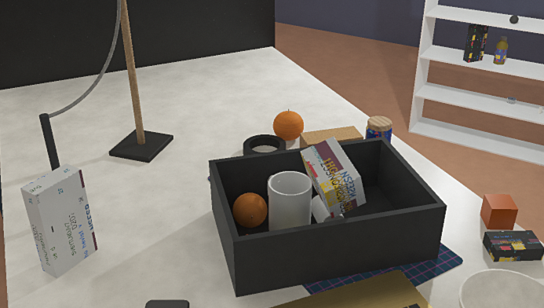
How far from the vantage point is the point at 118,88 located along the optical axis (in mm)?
1705

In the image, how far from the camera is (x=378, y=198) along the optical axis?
1179 millimetres

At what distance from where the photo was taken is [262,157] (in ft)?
3.636

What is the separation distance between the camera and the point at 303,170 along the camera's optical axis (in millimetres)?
1150

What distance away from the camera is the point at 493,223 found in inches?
42.71

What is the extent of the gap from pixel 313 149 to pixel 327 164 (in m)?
0.048

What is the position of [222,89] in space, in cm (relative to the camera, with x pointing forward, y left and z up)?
(169.5, 15.3, 20.1)

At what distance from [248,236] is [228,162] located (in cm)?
24.0

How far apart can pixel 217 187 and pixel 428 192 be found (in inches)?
15.15

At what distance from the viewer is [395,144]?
1.388 meters

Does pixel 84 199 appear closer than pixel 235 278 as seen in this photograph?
No

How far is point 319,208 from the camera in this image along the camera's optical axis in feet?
3.527

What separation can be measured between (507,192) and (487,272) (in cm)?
178.2

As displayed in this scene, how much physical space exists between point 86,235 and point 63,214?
7.8 cm

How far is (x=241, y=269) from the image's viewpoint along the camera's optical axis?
90.9cm

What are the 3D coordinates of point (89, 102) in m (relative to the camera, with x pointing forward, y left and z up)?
(1.617, 0.537, 0.152)

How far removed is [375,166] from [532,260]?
0.355 m

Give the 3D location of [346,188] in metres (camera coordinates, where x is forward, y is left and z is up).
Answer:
(0.950, -0.129, -0.060)

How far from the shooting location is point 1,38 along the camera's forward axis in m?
1.630
